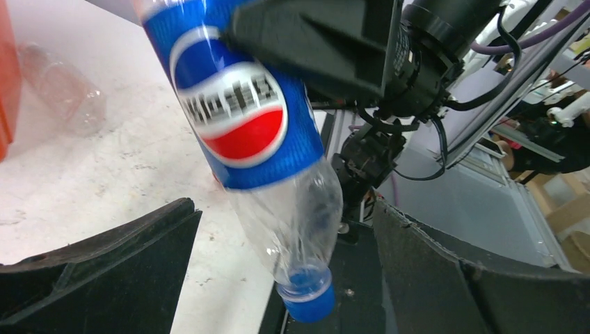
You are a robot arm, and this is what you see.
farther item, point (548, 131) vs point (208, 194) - point (548, 131)
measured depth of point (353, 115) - 75.9 centimeters
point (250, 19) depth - 11.1 centimeters
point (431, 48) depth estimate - 23.2 centimeters
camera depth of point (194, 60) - 11.2 centimeters
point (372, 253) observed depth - 47.4 centimeters
